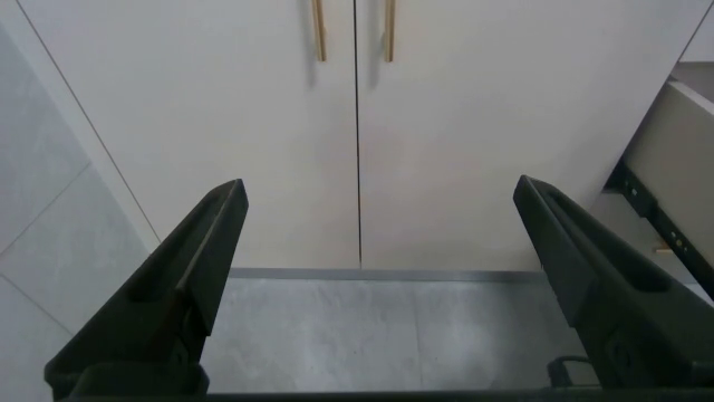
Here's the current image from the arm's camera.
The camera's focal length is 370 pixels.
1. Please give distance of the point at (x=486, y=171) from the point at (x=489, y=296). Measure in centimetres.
36.5 cm
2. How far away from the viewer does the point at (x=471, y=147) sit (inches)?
20.9 in
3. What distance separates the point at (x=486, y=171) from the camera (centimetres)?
55.9 cm
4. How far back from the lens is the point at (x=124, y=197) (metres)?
0.620 m
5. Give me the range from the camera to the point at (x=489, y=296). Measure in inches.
31.7 in
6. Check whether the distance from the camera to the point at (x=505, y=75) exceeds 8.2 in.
Yes
